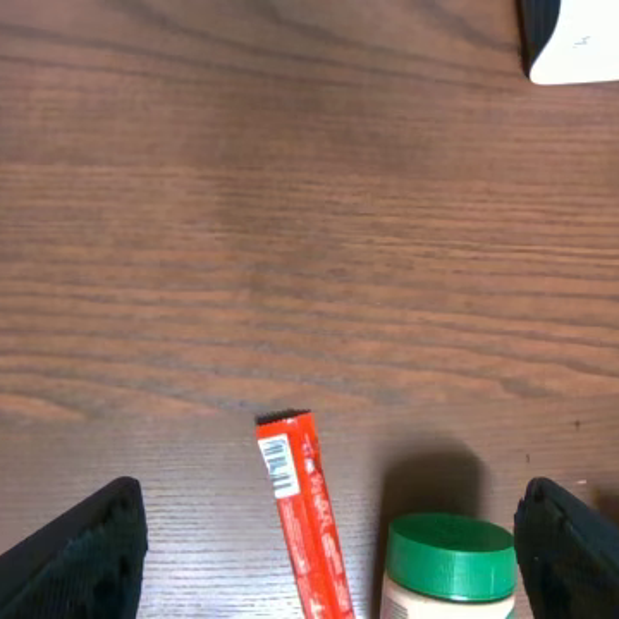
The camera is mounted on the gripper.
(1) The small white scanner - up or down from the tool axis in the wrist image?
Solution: Direction: up.
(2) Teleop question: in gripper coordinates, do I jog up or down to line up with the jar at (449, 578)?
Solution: It's down in the gripper's frame.
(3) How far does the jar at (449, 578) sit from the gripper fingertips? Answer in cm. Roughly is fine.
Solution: My estimate: 20cm.
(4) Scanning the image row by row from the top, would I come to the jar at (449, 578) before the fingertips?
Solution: No.
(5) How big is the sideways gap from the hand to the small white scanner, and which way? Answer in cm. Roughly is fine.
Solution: Probably 15cm right.
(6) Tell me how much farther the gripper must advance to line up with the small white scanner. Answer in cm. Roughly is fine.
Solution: Around 27cm to go.
